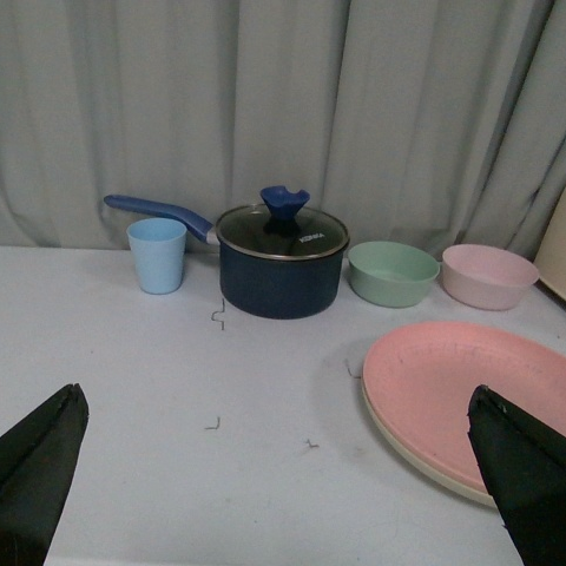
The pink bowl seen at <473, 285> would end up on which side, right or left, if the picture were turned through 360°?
right
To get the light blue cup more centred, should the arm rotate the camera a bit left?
yes
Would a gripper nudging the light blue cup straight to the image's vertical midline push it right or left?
right
